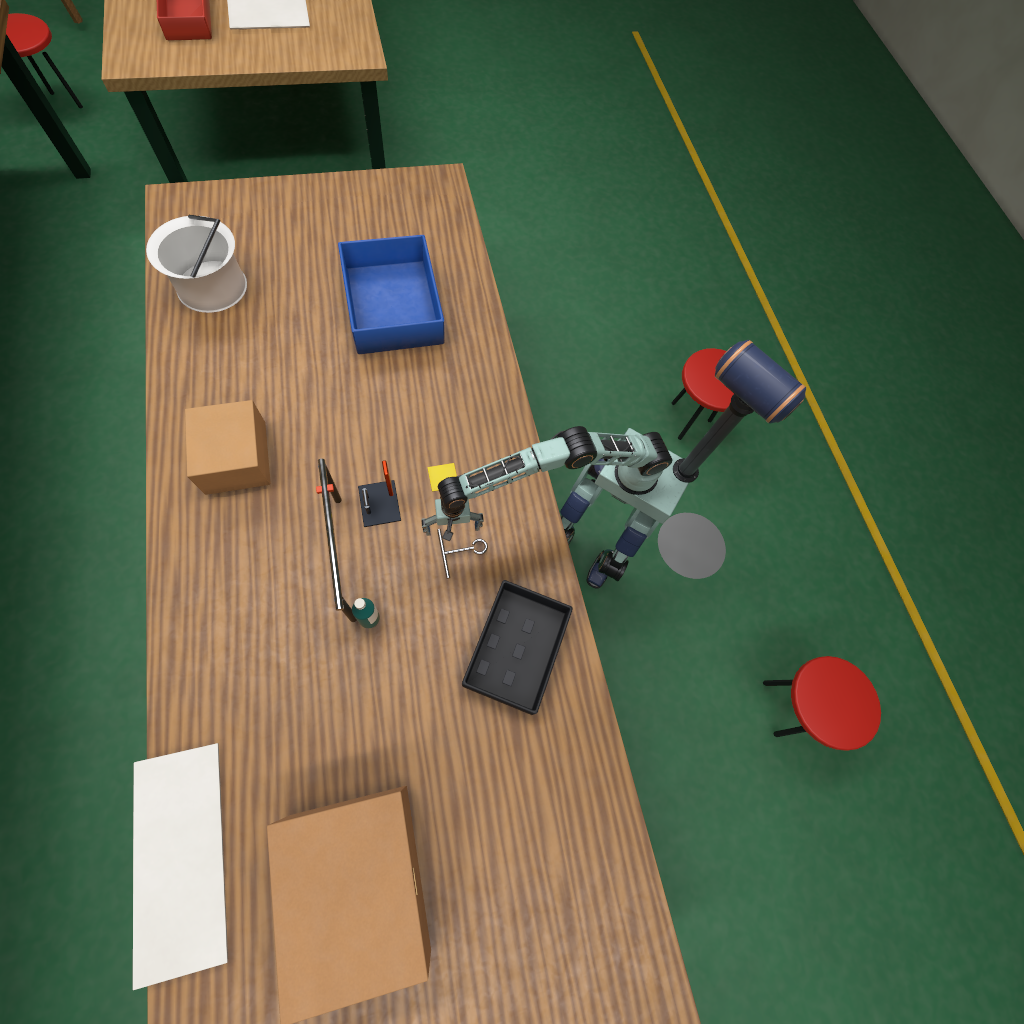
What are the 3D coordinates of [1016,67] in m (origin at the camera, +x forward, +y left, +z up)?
(3.956, -3.491, 3.076)

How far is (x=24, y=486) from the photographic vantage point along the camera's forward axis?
8.929ft

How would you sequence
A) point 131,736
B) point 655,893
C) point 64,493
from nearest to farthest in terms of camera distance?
point 655,893, point 131,736, point 64,493

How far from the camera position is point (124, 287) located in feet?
10.489

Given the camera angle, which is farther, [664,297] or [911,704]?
[664,297]

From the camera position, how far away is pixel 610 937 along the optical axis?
5.301 ft

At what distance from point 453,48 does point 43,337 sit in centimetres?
349.3

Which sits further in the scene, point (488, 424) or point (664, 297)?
point (664, 297)

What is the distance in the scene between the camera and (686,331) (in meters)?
3.475

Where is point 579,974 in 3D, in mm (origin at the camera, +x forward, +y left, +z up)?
(1576, -186, -1275)

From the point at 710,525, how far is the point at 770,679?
31.54 inches

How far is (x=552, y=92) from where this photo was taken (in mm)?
4197

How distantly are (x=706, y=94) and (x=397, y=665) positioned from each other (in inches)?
190.52

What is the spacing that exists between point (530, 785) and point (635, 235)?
3.393 meters

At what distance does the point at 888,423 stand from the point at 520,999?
3391 mm

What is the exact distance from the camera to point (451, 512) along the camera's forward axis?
5.095 ft

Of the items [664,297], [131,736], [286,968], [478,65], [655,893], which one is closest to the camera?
[286,968]

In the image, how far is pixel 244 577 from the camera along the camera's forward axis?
1891 millimetres

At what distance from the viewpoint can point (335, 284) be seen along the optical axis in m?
2.378

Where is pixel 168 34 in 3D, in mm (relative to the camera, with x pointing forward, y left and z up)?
(2845, 1710, 2376)

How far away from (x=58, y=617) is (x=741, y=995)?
3246 mm

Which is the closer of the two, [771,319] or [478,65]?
[771,319]

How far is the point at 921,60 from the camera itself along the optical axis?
4.582 m
